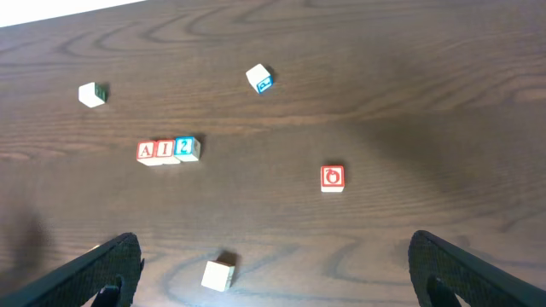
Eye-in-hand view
> Does the ray from the fingers go within 2 in of the block at (260,79)? Yes or no?
Yes
> If we only count the gripper's forward direction, how far is the block at (260,79) from the fingertips?
About 15.2 in
